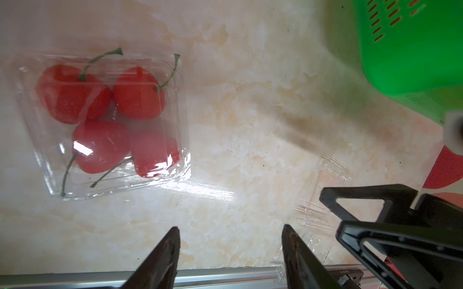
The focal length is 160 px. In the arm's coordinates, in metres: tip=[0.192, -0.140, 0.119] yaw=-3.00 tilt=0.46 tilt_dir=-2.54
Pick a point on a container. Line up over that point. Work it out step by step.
Container: at (105, 118)
Going straight down, the gripper lands at: (191, 164)
Gap right in the image ≈ -0.069 m
Gap up in the image ≈ 0.056 m
Image right, in the arm's axes = (cos(yaw), sin(yaw)) = (cos(-3.00), sin(-3.00)) = (-0.990, -0.141)
Image up, in the arm's axes = (-sin(yaw), cos(yaw)) = (0.141, -0.990)
Move = gap right × image right + gap up × image up = -0.069 × (-0.990, -0.141) + 0.056 × (0.141, -0.990) = (0.076, -0.046) m
Target = tip + move = (0.192, -0.140) + (0.076, -0.046) = (0.268, -0.186) m
Length of the move = √(0.076² + (-0.046)²) = 0.089 m
Lined up before the move (within 0.02 m)? 0.089 ≥ 0.02, so no
